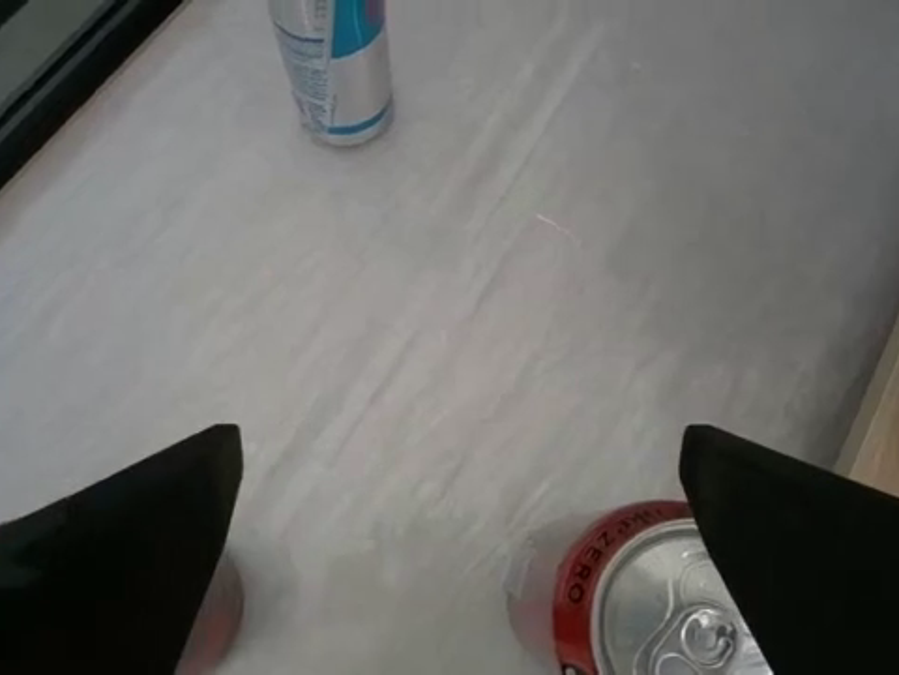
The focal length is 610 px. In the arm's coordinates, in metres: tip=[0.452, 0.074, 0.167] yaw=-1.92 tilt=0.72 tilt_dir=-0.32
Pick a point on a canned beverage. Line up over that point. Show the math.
Canned beverage: pixel (622, 608)
Going straight down, the gripper lands at: (434, 528)
Error right in the image ≈ 0.041 m
Error up in the image ≈ -0.029 m
Image right, in the arm's axes = (cos(yaw), sin(yaw)) = (cos(-1.92), sin(-1.92)) = (-0.342, -0.940)
Image up, in the arm's axes = (-sin(yaw), cos(yaw)) = (0.940, -0.342)
Move = error right · image right + error up · image up = 0.041 · (-0.342, -0.940) + (-0.029) · (0.940, -0.342) = (-0.041, -0.029) m
Target = tip + move = (0.452, 0.074) + (-0.041, -0.029) = (0.411, 0.045) m
Length of the move = √((-0.041)² + (-0.029)²) = 0.050 m
Already lined up (within 0.02 m)? 0.050 ≥ 0.02, so no
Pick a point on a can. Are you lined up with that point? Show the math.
Can: pixel (330, 30)
Going straight down, the gripper lands at: (434, 528)
Error right in the image ≈ -0.042 m
Error up in the image ≈ 0.195 m
Image right, in the arm's axes = (cos(yaw), sin(yaw)) = (cos(-1.92), sin(-1.92)) = (-0.342, -0.940)
Image up, in the arm's axes = (-sin(yaw), cos(yaw)) = (0.940, -0.342)
Move = error right · image right + error up · image up = -0.042 · (-0.342, -0.940) + 0.195 · (0.940, -0.342) = (0.198, -0.027) m
Target = tip + move = (0.452, 0.074) + (0.198, -0.027) = (0.650, 0.047) m
Length of the move = √(0.198² + (-0.027)²) = 0.200 m
Lined up (within 0.02 m)? 0.200 ≥ 0.02, so no
